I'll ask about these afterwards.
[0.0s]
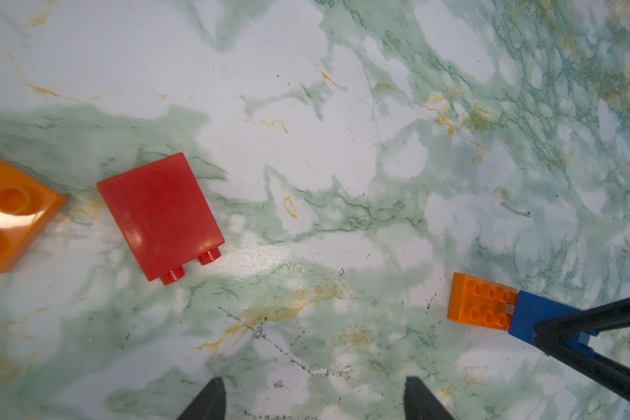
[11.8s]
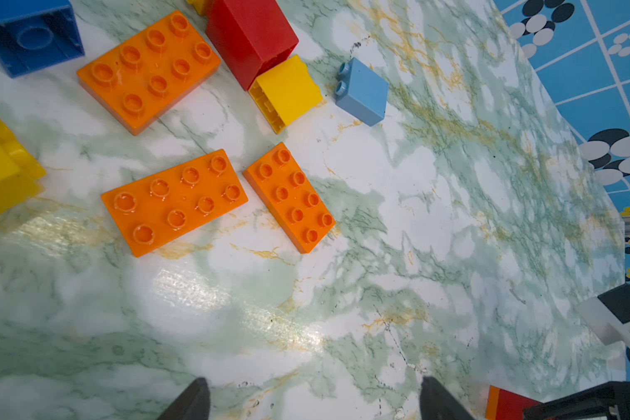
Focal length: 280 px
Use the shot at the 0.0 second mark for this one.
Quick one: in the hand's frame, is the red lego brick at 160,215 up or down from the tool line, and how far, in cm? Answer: 4.5 cm up
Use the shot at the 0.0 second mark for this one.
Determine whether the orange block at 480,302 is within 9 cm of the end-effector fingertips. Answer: no
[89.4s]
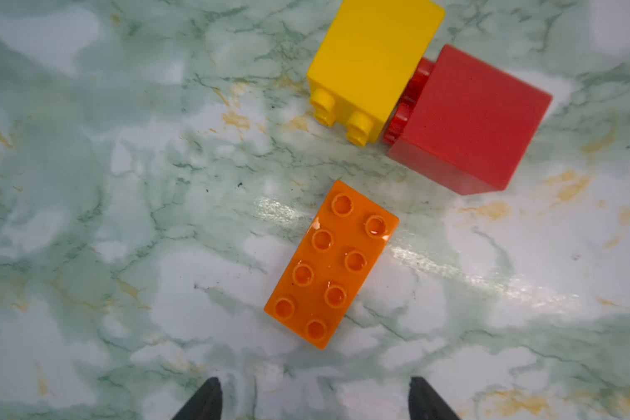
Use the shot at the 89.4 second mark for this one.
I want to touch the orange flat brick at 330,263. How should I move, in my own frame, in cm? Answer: 1.0 cm to the right; 2.2 cm up; 4.2 cm forward
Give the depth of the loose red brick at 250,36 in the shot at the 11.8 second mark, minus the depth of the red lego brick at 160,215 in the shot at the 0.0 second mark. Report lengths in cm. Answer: 4.5 cm
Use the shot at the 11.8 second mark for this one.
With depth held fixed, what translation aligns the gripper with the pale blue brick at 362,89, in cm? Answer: 4.1 cm to the right; 8.4 cm up
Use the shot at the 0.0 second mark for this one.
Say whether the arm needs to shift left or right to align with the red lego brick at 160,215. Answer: left
